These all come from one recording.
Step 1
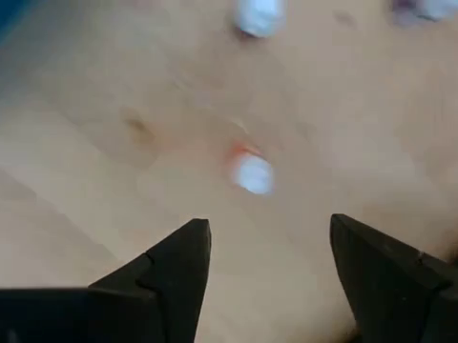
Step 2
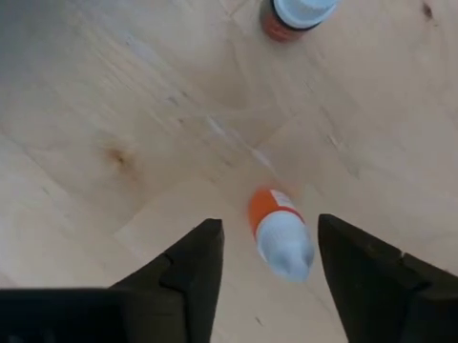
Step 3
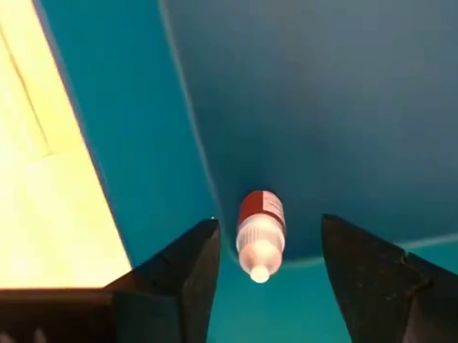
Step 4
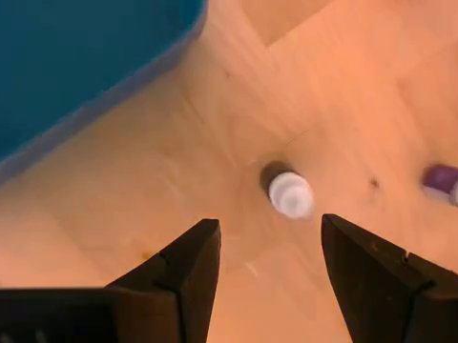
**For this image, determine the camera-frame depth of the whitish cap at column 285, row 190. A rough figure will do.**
0.13 m

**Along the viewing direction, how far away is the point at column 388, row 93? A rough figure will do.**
0.15 m

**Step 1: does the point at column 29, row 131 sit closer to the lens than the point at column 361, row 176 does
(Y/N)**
Y

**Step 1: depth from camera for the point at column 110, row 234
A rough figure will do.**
0.20 m

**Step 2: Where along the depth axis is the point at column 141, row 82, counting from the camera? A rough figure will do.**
0.12 m

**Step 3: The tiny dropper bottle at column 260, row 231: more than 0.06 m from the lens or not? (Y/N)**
Y

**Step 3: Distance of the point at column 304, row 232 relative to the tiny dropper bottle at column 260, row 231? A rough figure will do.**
0.04 m

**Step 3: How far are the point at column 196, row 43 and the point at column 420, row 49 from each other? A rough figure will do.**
0.09 m

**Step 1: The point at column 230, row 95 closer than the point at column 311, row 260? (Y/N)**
Y

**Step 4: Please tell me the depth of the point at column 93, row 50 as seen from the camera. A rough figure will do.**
0.15 m

